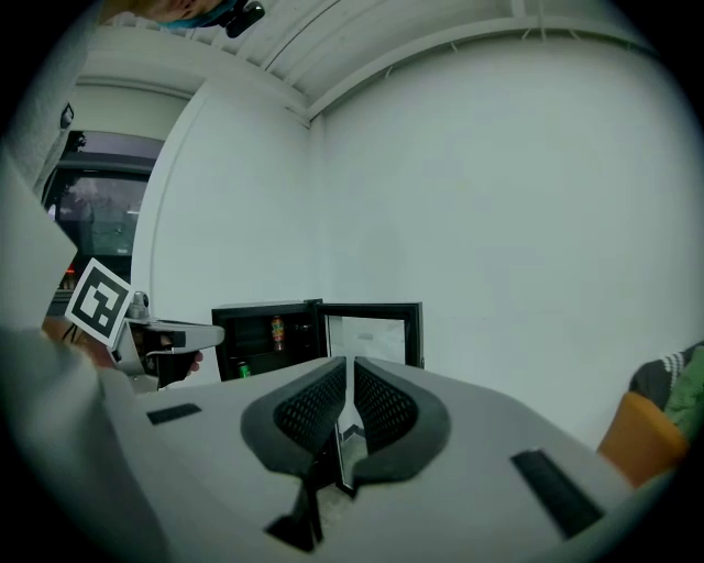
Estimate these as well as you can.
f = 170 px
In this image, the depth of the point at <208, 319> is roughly 64.4 centimetres.
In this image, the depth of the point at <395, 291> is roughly 82.6 centimetres.
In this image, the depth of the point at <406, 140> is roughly 76.7 centimetres.
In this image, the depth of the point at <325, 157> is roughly 118.4 centimetres.
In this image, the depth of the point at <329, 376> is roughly 8.7 centimetres.
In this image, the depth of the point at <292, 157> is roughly 109.1 centimetres.
